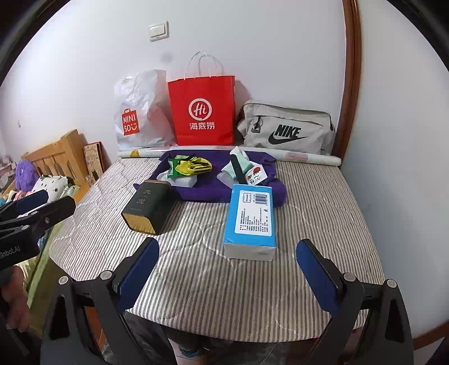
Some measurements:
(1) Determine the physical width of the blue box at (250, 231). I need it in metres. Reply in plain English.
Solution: A grasp on the blue box at (250, 231) requires a jaw opening of about 0.087 metres.
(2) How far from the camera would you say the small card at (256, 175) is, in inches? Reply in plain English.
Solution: The estimated depth of the small card at (256, 175) from the camera is 17.9 inches.
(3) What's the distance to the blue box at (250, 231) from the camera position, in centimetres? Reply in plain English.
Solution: The blue box at (250, 231) sits 29.0 centimetres from the camera.
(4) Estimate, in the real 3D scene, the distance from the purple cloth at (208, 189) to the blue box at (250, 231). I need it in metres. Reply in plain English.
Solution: The purple cloth at (208, 189) and the blue box at (250, 231) are 0.169 metres apart.
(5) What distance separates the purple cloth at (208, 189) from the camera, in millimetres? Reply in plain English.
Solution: In camera coordinates, the purple cloth at (208, 189) has a depth of 415 millimetres.
